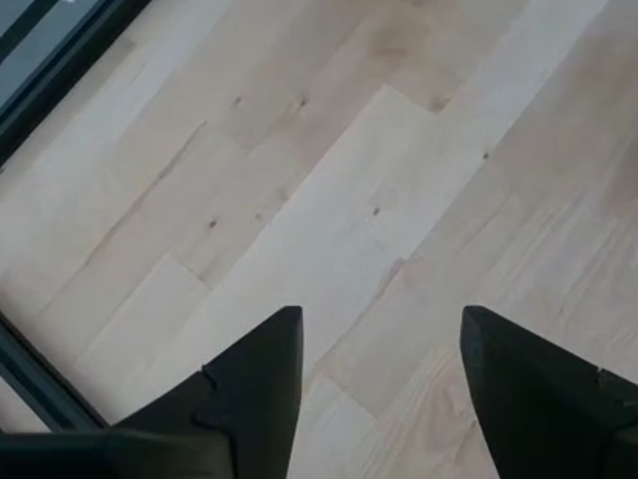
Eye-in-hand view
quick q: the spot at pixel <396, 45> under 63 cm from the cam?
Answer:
Yep.
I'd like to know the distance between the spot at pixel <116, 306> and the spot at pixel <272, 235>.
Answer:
12.3 cm.
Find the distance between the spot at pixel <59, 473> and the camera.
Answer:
3.5 cm.
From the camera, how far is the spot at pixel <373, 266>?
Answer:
33.6 cm.
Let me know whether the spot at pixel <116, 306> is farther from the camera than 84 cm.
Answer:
Nope.
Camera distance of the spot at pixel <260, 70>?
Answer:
38.7 cm.
